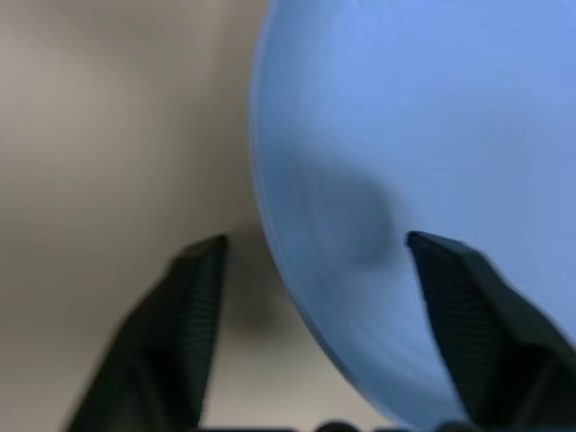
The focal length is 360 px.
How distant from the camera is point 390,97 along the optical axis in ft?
0.368

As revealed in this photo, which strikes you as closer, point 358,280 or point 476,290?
point 476,290

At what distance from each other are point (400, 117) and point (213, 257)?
0.240 ft

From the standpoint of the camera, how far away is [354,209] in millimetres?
108

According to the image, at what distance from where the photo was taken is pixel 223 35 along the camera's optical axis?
0.360ft

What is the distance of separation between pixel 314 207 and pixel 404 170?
0.033 m

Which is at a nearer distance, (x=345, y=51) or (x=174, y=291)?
(x=174, y=291)

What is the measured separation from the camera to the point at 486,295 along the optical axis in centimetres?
7.2

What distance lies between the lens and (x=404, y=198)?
0.371 ft

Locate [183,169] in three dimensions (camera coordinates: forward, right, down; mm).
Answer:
(103, -29, -14)

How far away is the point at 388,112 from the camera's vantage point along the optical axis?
0.367 ft

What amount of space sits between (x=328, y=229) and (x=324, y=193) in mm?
11

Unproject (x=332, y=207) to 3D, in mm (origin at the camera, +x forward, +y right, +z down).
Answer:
(105, 14, -3)

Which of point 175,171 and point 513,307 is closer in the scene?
point 513,307

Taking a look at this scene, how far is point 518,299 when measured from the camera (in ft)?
0.231

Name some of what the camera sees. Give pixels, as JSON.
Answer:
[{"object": "plate", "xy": [431, 116]}]

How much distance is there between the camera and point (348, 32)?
107mm

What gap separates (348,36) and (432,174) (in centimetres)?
5.1
